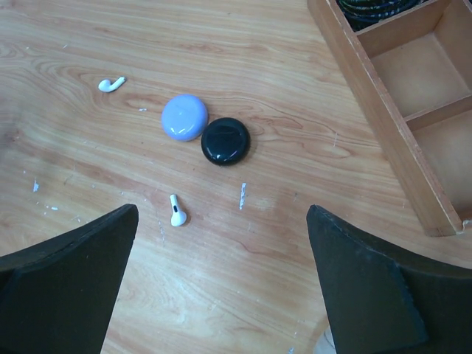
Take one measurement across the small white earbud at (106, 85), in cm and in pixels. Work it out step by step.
Real span ≈ 2.9 cm
Endpoints: (98, 87), (123, 83)
Span in pixels = √((123 − 98)² + (87 − 83)²) = 25 px
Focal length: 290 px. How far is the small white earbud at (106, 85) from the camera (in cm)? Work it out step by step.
Depth = focal length × real span / span in pixels = 290 × 2.9 / 25 = 33.6 cm
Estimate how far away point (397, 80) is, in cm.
26.5
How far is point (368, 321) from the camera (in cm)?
8.4
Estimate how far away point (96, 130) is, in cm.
33.8
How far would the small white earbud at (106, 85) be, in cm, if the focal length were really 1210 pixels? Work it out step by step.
Depth = focal length × real span / span in pixels = 1210 × 2.9 / 25 = 140.4 cm
